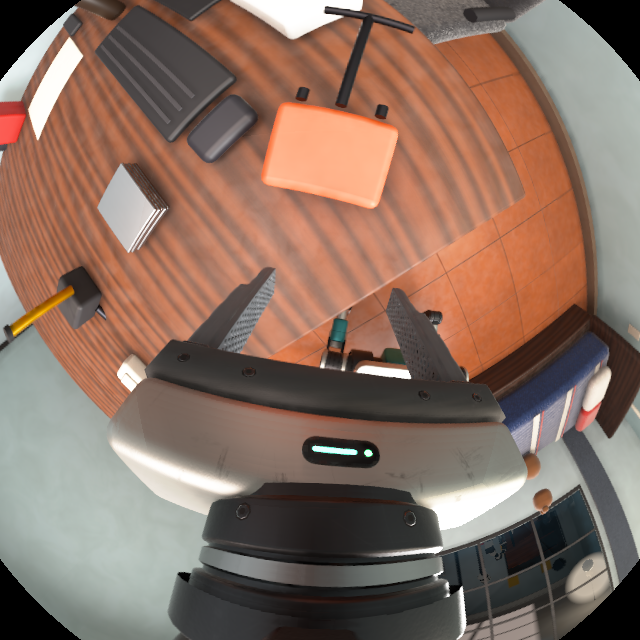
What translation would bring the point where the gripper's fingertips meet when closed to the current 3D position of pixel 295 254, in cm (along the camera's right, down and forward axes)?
(-4.6, -6.8, 12.8)

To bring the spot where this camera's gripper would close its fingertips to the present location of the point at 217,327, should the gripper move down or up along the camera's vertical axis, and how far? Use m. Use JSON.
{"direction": "down", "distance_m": 0.030}

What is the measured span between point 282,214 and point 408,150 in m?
0.197

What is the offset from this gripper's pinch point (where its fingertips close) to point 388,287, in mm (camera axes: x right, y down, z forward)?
(328, -135, 946)

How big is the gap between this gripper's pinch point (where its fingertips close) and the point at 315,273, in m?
0.147

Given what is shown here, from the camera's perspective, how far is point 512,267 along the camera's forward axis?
103.1 cm

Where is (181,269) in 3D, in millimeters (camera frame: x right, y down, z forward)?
(-232, -85, 352)

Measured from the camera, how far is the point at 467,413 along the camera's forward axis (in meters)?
0.067

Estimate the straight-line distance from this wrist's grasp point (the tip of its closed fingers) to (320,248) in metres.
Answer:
0.143

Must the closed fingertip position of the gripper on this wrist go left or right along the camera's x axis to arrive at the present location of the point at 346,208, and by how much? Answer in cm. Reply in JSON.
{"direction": "right", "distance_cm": 2.5}

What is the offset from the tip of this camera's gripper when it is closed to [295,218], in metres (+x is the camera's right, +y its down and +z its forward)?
(-0.045, -0.113, 0.103)

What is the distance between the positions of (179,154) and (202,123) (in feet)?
0.235

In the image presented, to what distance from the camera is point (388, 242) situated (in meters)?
0.318

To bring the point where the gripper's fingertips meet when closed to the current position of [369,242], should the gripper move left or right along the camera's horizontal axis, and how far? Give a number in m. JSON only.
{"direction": "right", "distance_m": 0.058}

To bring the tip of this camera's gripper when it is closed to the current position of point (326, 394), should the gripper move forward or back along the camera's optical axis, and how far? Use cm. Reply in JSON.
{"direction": "back", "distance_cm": 13.7}

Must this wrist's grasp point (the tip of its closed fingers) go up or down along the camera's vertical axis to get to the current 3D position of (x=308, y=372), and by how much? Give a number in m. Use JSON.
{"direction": "down", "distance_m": 0.043}

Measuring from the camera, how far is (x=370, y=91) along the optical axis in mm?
213

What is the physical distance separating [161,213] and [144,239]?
60mm

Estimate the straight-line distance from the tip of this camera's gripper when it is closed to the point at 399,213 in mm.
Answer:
179

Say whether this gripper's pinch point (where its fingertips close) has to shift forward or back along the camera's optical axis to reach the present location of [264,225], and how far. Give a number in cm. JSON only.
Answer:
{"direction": "forward", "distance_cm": 10.9}
